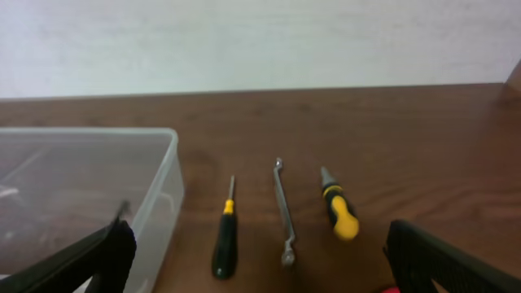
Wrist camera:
Input: What's the left-right separation from the fingertips to the screwdriver at (340, 211)? I need it in centimetres. Use signs: + is right.
Output: 10
Input: How far forward, along the gripper's axis, is the screwdriver at (340, 211) from the tips of the jaws? I need it in centimetres.
Output: 18
